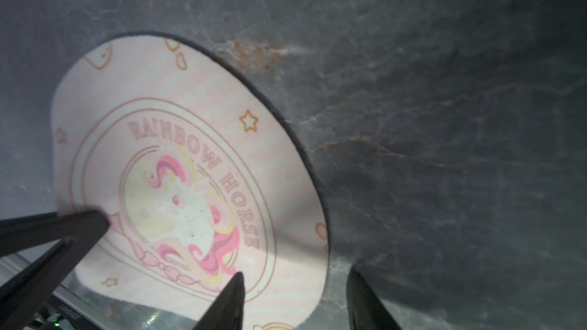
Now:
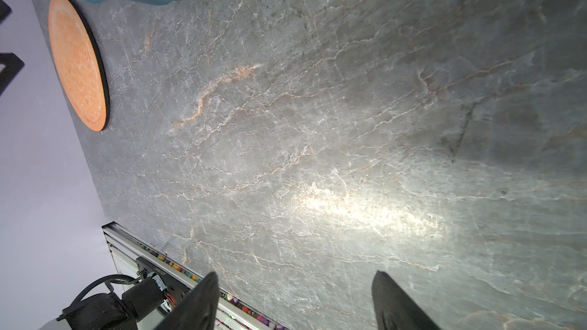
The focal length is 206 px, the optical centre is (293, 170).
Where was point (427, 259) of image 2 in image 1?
out of view
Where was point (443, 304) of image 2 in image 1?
out of view
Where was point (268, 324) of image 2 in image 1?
out of view
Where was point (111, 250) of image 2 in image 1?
out of view
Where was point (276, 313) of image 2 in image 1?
out of view
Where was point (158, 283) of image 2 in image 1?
out of view
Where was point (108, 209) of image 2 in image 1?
out of view
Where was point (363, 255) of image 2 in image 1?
out of view
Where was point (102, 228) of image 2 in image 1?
out of view
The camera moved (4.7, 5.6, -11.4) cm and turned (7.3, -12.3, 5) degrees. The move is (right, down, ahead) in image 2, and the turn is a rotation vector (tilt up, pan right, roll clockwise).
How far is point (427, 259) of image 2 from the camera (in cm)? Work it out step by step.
In image 1: out of view, so can't triangulate
Depth by eye ≈ 15.4 cm
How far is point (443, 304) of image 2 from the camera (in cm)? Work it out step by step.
In image 1: out of view, so can't triangulate
Depth by eye ≈ 15.7 cm
